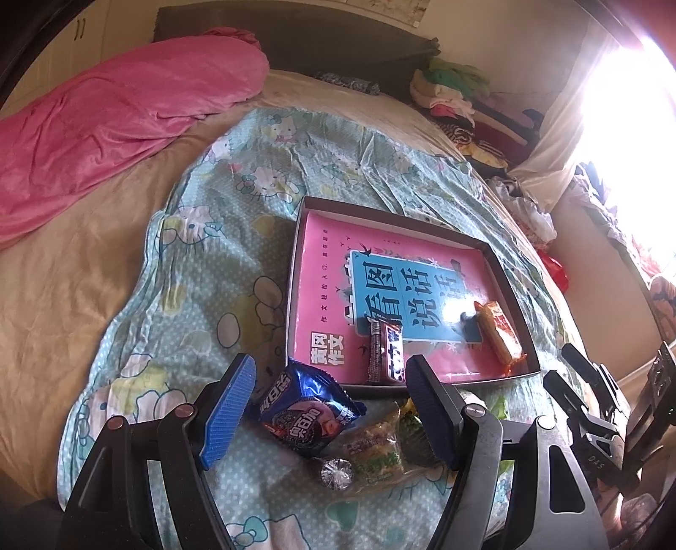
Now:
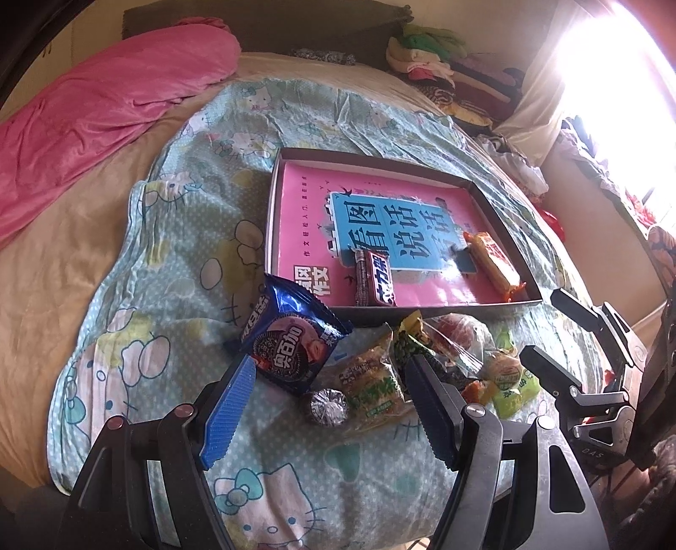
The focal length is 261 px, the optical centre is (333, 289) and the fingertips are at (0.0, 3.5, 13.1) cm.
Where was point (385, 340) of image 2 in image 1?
[392, 416]
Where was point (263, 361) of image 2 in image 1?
[280, 431]
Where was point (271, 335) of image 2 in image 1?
[290, 412]
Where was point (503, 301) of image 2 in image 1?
[503, 374]
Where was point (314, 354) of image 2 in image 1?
[328, 430]
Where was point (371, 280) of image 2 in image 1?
[384, 356]
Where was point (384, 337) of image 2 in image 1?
[392, 413]
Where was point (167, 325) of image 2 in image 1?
[183, 380]
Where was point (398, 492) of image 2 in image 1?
[387, 541]
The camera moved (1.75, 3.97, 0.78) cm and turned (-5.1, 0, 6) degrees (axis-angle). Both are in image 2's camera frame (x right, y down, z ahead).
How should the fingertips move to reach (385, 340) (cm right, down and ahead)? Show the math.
In image 1: (392, 416)
Lens distortion: too large to triangulate
Depth ≈ 17.7 cm
Right of the camera ≈ 3.7 cm
Down from the camera ≈ 3.5 cm
From the fingertips = (right, down, depth) - fingertips = (3.7, 3.5, 17.7) - (0.0, 3.5, 13.1) = (3.7, 0.0, 4.6) cm
Between the fingers? no
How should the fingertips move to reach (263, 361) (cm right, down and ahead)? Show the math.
In image 1: (280, 431)
Lens distortion: too large to triangulate
Depth ≈ 16.0 cm
Right of the camera ≈ -4.5 cm
Down from the camera ≈ 4.6 cm
From the fingertips = (right, down, depth) - fingertips = (-4.5, 4.6, 16.0) - (0.0, 3.5, 13.1) = (-4.5, 1.1, 2.9) cm
Between the fingers? no
